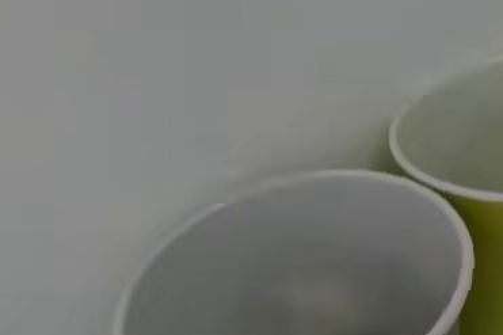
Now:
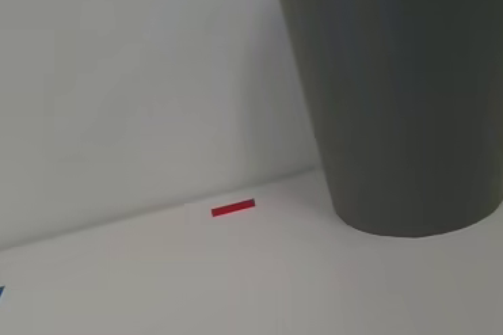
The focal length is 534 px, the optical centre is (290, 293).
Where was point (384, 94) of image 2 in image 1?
out of view
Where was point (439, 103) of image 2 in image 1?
out of view
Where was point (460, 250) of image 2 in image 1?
out of view
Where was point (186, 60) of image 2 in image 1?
out of view
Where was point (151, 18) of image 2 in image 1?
out of view
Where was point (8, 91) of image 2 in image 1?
out of view
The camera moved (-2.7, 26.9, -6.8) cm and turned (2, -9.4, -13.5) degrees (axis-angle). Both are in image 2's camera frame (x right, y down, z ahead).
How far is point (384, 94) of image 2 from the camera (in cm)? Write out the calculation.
Same point in image 1: out of view, so can't triangulate
Depth by eye: about 36.7 cm
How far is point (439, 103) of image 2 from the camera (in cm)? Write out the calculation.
Same point in image 1: out of view, so can't triangulate
Depth by eye: about 36.4 cm
